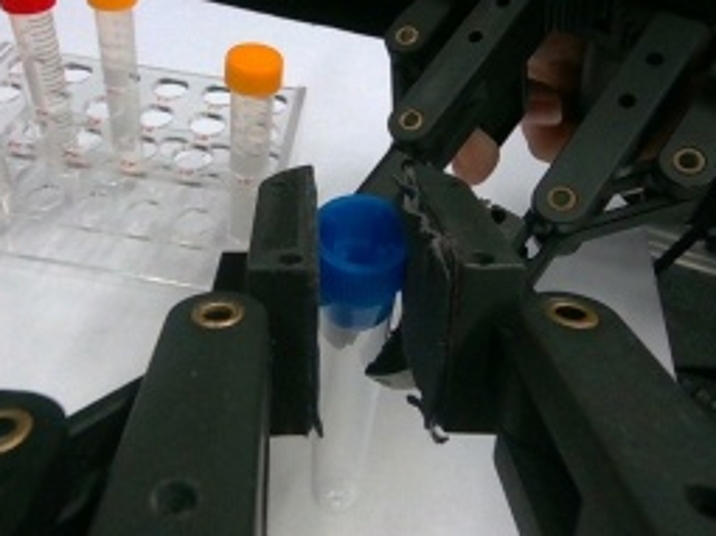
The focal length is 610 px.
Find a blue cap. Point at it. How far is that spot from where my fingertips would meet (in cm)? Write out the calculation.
Where the fingertips would meet: at (352, 240), depth ~ 11.4 cm
Blue cap: at (360, 228), depth ~ 9.1 cm
Forward = object depth - fingertip depth = 9.1 - 11.4 = -2.3 cm
Right of the fingertips ~ -0.1 cm
Down from the fingertips ~ -0.3 cm
Total distance = sqrt(forward**2 + right**2 + down**2) = sqrt((-2.3)**2 + (-0.1)**2 + (-0.3)**2) = 2.3 cm
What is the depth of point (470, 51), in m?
0.13
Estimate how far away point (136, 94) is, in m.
0.29
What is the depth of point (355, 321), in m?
0.09
